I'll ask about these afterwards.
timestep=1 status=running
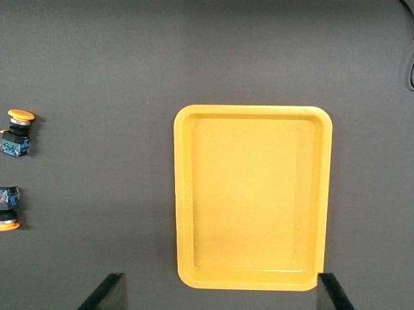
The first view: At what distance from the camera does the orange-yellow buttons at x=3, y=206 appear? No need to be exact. About 61 cm
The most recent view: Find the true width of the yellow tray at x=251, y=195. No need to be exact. About 27 cm
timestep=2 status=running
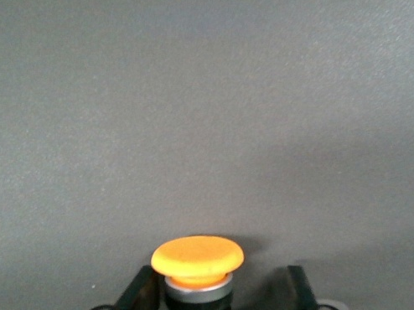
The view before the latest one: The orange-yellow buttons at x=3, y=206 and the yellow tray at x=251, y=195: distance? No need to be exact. About 47 cm
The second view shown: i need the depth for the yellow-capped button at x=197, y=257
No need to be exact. About 14 cm
